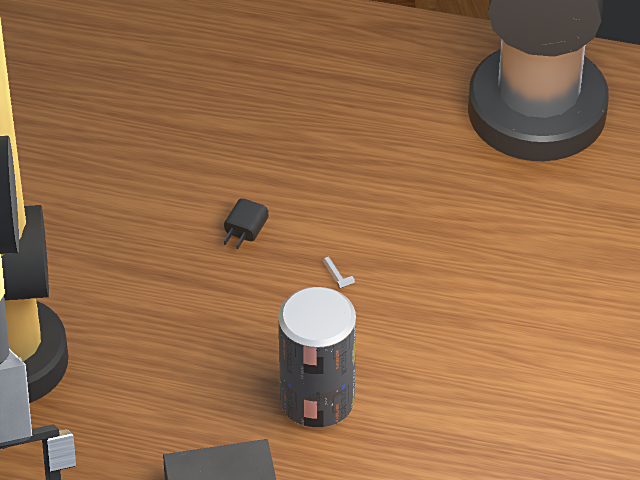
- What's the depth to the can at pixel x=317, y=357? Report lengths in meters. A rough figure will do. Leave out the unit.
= 2.2
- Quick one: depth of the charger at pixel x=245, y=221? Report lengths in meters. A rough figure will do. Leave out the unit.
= 2.4
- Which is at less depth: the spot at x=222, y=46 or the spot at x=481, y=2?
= spot at x=222, y=46
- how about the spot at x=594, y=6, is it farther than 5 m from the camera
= No
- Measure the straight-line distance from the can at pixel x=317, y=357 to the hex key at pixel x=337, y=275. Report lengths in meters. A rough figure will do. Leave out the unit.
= 0.2
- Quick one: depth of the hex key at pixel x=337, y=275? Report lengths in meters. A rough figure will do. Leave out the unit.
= 2.4
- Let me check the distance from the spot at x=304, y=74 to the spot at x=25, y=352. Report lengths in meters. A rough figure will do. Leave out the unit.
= 0.5
